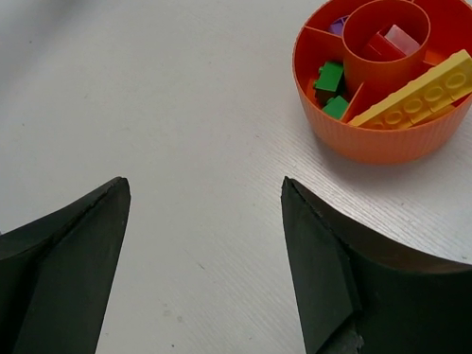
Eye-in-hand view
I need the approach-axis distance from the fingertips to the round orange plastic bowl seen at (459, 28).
193 millimetres in the pointing direction.
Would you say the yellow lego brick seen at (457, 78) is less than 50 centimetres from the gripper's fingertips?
Yes.
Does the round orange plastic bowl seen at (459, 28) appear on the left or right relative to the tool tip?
Pretty sure it's right.
